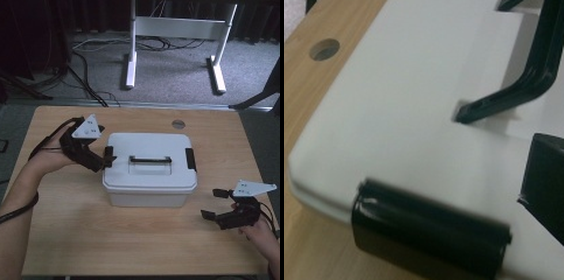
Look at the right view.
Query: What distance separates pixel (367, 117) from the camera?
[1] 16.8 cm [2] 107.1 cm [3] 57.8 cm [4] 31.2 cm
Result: 1
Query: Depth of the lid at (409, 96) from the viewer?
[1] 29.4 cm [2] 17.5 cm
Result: 2
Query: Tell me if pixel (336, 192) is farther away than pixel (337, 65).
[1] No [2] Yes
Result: 1
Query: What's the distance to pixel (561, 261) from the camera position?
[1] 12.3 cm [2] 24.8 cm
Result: 1
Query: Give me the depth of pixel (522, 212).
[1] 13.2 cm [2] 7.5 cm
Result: 1
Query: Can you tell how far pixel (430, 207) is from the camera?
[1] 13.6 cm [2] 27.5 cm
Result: 1
